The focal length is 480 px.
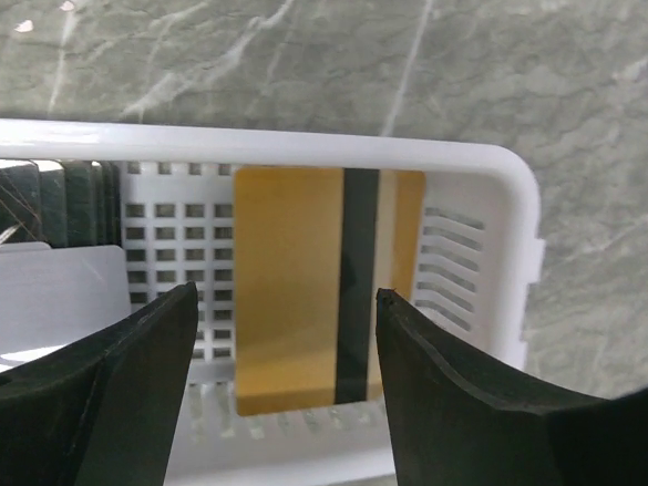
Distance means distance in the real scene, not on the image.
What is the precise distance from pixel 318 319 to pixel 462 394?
9.2 centimetres

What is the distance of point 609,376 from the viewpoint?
0.776 ft

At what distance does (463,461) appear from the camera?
68 mm

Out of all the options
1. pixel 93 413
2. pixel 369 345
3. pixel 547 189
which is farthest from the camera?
pixel 547 189

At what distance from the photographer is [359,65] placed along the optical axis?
165 mm

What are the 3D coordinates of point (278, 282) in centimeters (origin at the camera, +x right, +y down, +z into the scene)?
(-1.5, 1.3, 15.2)

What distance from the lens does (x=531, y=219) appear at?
0.151 m

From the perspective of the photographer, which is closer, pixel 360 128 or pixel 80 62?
pixel 80 62

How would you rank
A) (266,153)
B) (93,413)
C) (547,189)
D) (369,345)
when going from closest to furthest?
(93,413) < (266,153) < (369,345) < (547,189)

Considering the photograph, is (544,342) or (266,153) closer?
(266,153)

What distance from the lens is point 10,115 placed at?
13.8 centimetres

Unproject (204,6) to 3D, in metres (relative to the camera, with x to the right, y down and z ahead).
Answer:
(-0.037, -0.074, 0.146)

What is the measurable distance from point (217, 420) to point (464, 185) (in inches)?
4.69

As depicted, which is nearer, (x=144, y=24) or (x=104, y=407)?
(x=104, y=407)

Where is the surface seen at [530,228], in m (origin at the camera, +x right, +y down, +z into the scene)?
(0.064, -0.005, 0.151)

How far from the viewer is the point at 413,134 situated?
177mm

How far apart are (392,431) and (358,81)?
11.3 centimetres

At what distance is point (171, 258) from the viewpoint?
162 millimetres

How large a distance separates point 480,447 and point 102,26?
0.148 m

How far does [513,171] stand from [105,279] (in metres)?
0.126

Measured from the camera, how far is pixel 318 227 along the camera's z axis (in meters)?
0.151

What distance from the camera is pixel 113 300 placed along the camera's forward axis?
0.146m

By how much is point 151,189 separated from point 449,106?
4.34 inches
